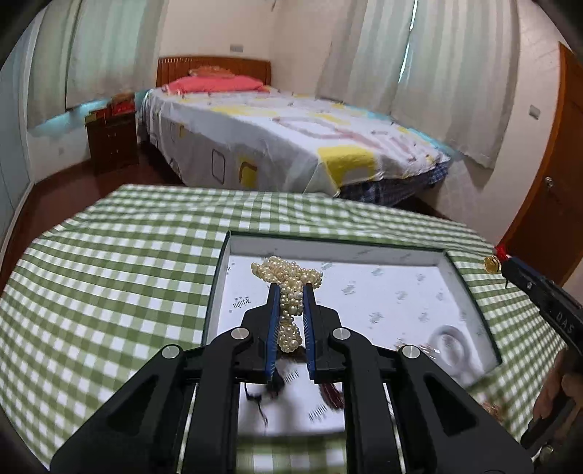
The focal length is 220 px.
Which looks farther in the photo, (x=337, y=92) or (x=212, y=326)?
(x=337, y=92)

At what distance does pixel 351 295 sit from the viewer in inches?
9.89

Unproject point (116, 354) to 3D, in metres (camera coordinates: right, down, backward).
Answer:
(-0.167, 0.113, -0.141)

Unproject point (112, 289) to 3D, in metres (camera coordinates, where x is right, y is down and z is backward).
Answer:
(-0.207, 0.062, -0.192)

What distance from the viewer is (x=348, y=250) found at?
0.926ft

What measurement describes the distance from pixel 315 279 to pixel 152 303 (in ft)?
0.581

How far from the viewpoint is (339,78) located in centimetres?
159.9

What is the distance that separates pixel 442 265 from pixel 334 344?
0.323m

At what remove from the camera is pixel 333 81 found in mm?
1653

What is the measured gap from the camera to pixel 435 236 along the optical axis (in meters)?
0.436

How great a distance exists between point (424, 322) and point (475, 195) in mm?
1590

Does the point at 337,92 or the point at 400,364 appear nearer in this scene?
the point at 400,364

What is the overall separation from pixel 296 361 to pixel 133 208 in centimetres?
37.7

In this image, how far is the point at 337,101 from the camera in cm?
172.7

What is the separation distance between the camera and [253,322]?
0.275 ft

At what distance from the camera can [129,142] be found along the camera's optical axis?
1.375 meters

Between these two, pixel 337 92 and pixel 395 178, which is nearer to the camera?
pixel 395 178

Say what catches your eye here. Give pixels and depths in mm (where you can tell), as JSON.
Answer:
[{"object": "green jewelry box", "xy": [215, 288], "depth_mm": 197}, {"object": "pearl necklace", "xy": [288, 288]}, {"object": "green checked cloth", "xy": [109, 277], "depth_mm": 203}]
